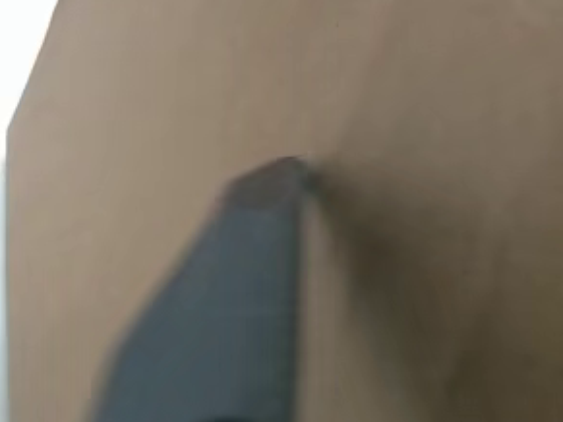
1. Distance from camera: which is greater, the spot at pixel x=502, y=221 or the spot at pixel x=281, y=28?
spot at pixel x=281, y=28
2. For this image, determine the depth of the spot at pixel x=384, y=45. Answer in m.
0.085
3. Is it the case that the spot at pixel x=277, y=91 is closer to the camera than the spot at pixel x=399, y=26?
no
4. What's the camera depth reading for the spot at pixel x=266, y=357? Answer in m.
0.065
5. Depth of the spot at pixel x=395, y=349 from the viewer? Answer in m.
0.085
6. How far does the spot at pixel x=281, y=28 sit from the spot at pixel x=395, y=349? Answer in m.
0.046
